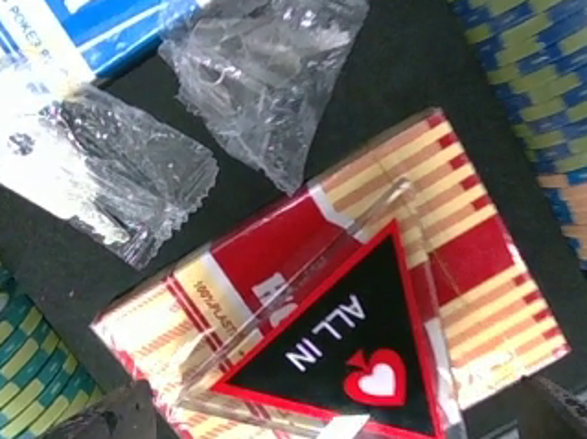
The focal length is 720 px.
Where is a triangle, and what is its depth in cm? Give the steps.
Location: (352, 353)
Edges: (329, 421), (385, 227)
Apparent size = sqrt((385 - 329)**2 + (421 - 227)**2) = 202 px
Real size ~ 4.6 cm
Depth = focal length * real size / apparent size = 720 * 4.6 / 202 = 16.4 cm
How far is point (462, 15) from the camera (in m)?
0.150
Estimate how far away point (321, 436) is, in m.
0.167
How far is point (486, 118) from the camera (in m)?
0.160
